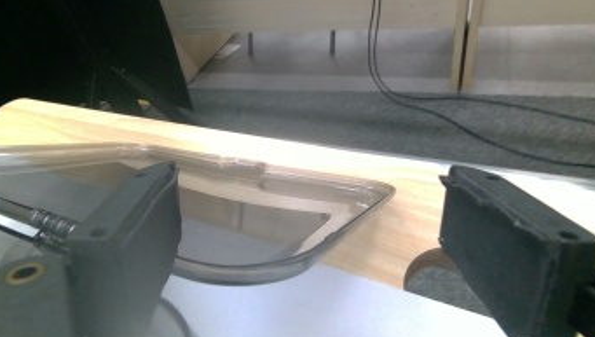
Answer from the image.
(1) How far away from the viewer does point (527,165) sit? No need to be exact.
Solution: 42 in.
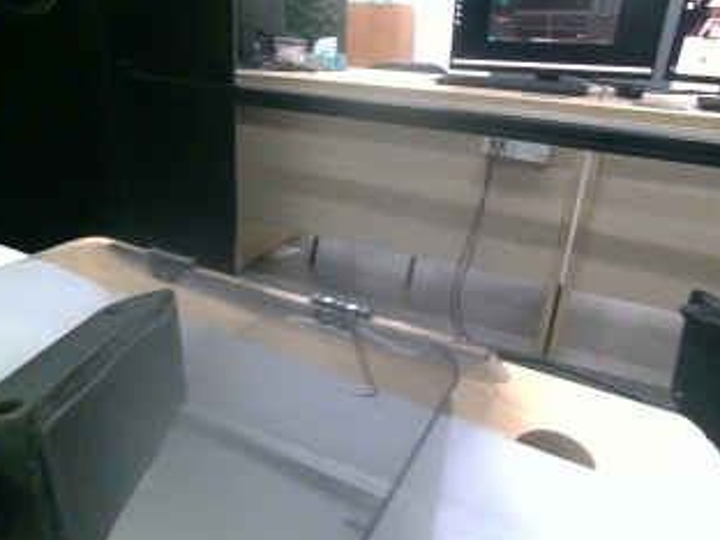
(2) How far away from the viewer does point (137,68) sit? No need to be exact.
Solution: 53 in.
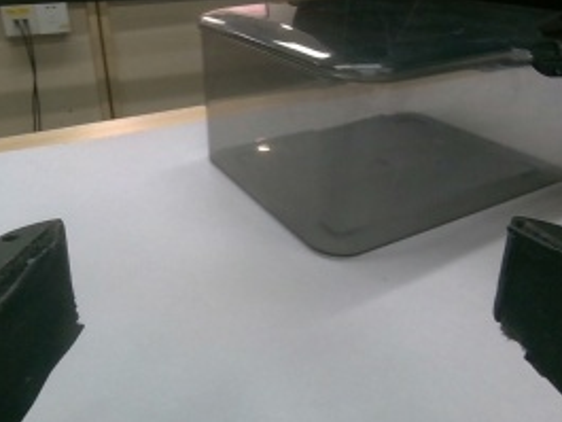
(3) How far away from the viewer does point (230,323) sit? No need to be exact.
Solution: 8 in.
